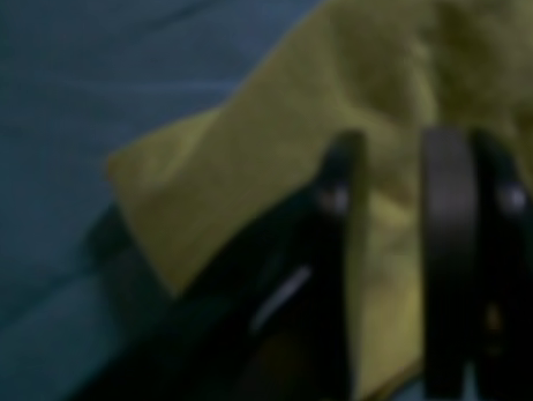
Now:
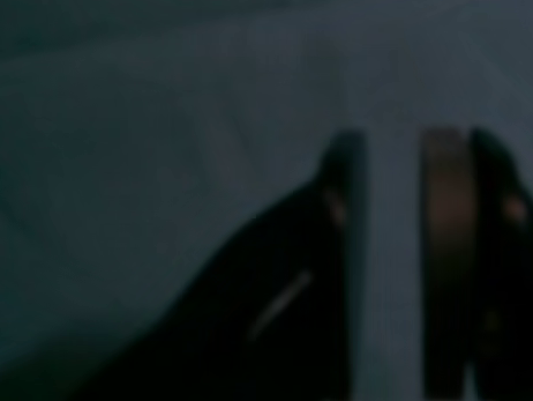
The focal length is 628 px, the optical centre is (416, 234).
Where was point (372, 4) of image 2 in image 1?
[53, 306]
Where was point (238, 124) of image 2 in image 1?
out of view
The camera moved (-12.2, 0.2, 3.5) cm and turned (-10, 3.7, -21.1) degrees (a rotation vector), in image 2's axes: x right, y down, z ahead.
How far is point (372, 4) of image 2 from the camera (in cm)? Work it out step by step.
In image 1: (53, 306)
Lens distortion: small
Corrected for the turn = (53, 306) rotated by (10, -3.7, 21.1) degrees = (11, 48)
Shift in x = 11 - 372 = -361 px
Pixels from centre = 11 - 416 = -405 px
Depth = (focal length * move right - pixels from centre * move ahead) / shift = (628 * (-12.2) - (-405) * 3.5) / (-361) = (-7661.6 - (-1417.5)) / (-361) = -6244.1 / (-361) = 17.3 cm
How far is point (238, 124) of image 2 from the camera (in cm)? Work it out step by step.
In image 1: out of view, so can't triangulate
Depth ≈ 17.6 cm
